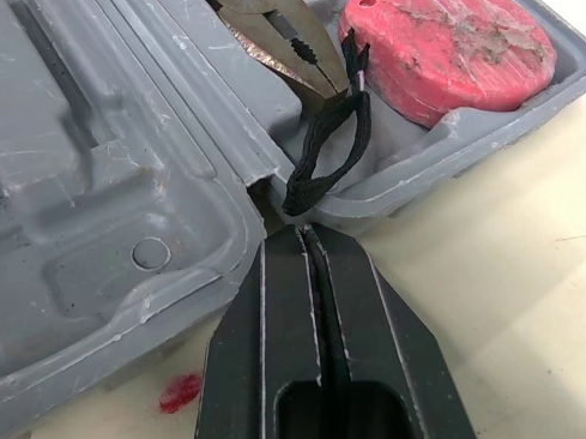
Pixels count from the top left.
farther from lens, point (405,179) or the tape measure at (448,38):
the tape measure at (448,38)
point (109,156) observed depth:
0.102 meters
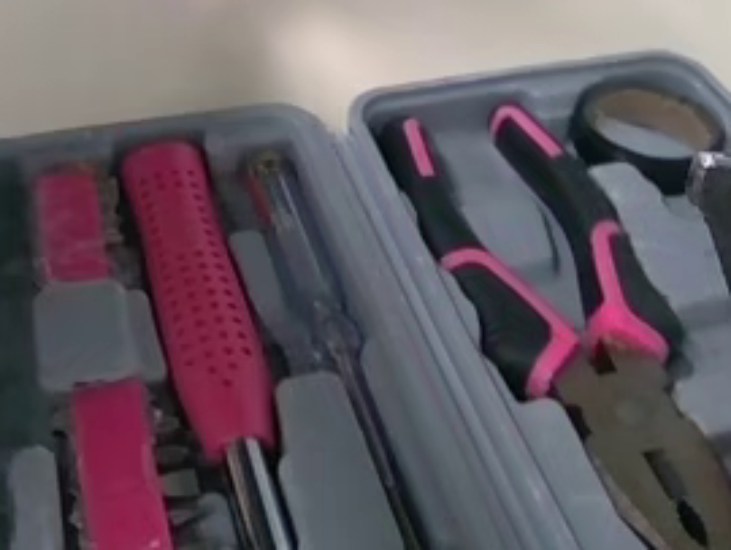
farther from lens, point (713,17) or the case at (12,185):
point (713,17)
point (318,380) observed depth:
0.250 meters
